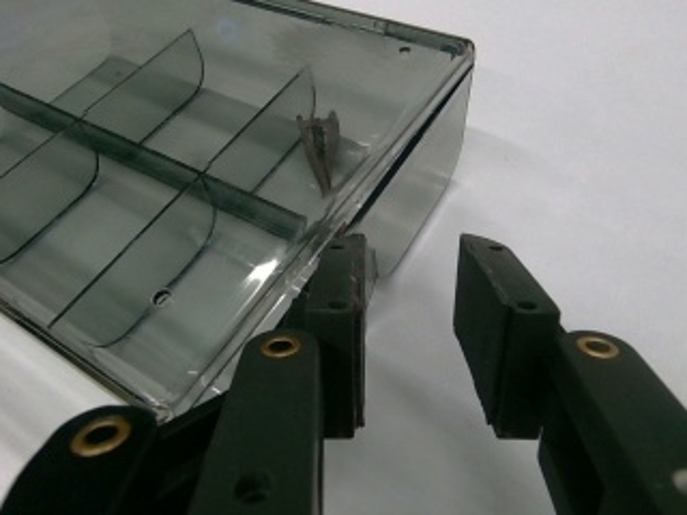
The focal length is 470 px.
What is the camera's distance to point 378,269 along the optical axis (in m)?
0.134

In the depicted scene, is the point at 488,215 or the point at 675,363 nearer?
the point at 675,363

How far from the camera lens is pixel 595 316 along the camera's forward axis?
5.15 inches

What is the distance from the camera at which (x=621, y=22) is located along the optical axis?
204 mm

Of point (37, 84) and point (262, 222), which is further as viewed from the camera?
point (37, 84)

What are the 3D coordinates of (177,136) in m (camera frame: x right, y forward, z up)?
(-0.067, 0.193, 0.049)

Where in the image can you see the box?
(177,151)

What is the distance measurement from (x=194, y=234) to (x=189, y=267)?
0.011m

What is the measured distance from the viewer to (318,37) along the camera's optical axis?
6.18 inches

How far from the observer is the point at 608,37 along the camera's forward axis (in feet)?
0.654

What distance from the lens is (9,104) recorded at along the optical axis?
0.626ft

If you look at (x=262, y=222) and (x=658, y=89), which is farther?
(x=658, y=89)

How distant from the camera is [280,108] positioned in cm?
16.4

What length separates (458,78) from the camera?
0.414 ft

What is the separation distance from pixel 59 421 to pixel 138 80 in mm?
123

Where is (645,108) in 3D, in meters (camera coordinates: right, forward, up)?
(0.117, 0.173, 0.058)

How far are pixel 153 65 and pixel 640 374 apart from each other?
7.51 inches

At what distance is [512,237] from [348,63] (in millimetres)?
81
